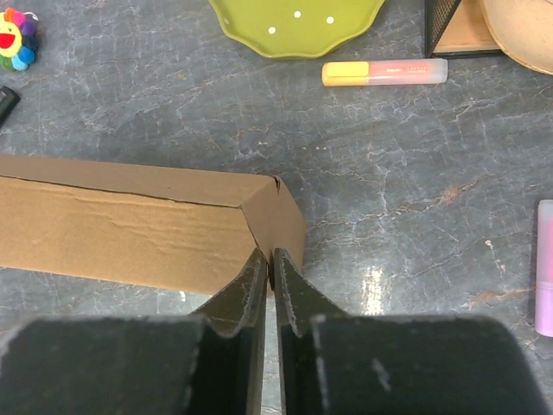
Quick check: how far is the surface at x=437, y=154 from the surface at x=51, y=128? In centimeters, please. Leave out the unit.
43.7
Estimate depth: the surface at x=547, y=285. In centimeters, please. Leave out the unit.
28.9
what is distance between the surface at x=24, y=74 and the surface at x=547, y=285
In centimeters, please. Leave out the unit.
60.7
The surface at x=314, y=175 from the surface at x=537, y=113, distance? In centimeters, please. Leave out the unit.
21.5
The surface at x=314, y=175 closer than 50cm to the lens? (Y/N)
Y.
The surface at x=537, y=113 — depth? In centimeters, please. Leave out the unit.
31.2
